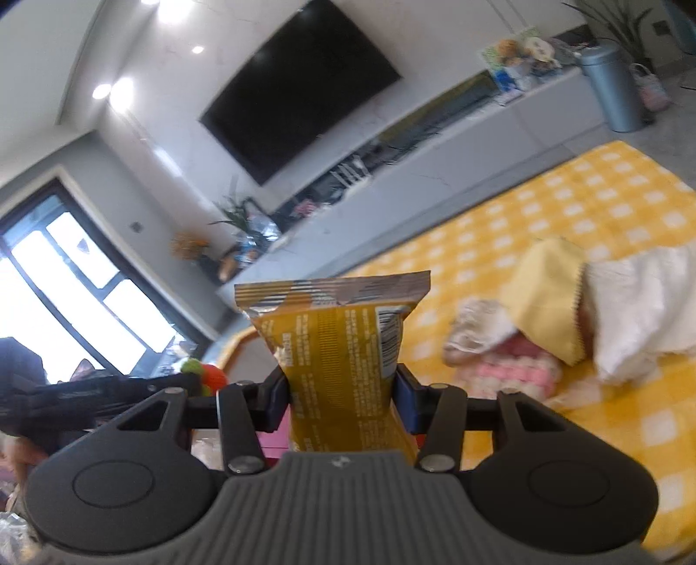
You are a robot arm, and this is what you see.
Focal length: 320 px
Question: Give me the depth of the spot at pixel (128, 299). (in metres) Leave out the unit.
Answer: 2.871

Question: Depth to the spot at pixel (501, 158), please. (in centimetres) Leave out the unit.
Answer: 146.0

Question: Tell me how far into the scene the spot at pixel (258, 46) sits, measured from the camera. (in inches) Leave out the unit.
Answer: 61.4

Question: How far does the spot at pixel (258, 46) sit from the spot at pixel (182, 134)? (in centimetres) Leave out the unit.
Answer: 96.7

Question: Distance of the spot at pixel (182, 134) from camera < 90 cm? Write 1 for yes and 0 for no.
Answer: 0

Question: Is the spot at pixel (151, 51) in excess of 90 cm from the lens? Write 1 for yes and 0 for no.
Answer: 1

